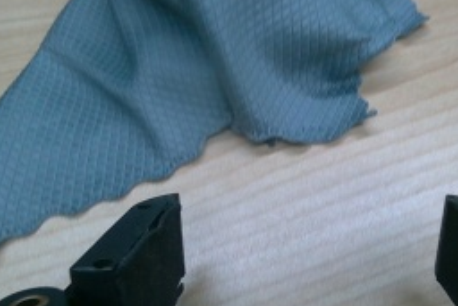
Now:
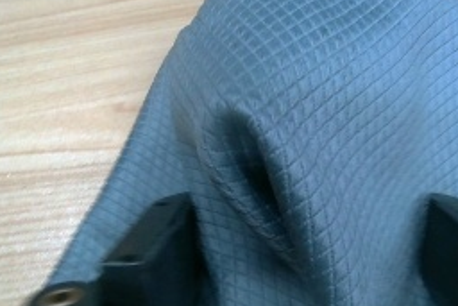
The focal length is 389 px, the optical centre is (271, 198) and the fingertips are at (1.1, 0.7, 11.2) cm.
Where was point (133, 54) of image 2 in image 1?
out of view
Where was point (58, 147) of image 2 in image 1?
[27, 17]
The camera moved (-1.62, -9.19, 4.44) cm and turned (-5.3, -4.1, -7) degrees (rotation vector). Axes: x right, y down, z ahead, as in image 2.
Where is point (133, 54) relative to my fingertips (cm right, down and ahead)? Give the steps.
Same point in image 1: out of view, so can't triangulate
Estimated depth ≈ 14.1 cm
Right of the camera = (x - centre x) · depth / focal length = (133 - 271) · 14.1 / 389 = -5.0 cm
Down from the camera = (y - centre y) · depth / focal length = (54 - 198) · 14.1 / 389 = -5.2 cm
Offset = (right, down, depth) - fingertips = (-5.0, -5.2, 14.1) - (1.1, 0.7, 11.2) = (-6.1, -5.9, 2.9) cm
Between the fingers? no
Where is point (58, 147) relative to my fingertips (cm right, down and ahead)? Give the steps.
Same point in image 1: (27, 17)
Lens distortion: small
With the camera's turn undone = (27, 17) rotated by (5.3, 4.1, 7) degrees = (79, -48)
Shift in y = -48 - 147 = -195 px
Pixels from centre = -48 - 198 = -246 px
Depth = (focal length · move down - pixels from centre · move ahead) / shift = (389 · (-9.19) - (-246) · 4.44) / (-195) = (-3574.91 - (-1092.24)) / (-195) = -2482.67 / (-195) = 12.7 cm
Right of the camera = (x - centre x) · depth / focal length = (58 - 271) · 12.7 / 389 = -7.0 cm
Down from the camera = (y - centre y) · depth / focal length = (147 - 198) · 12.7 / 389 = -1.7 cm
Offset = (right, down, depth) - fingertips = (-7.0, -1.7, 12.7) - (1.1, 0.7, 11.2) = (-8.1, -2.4, 1.5) cm
Between the fingers? no
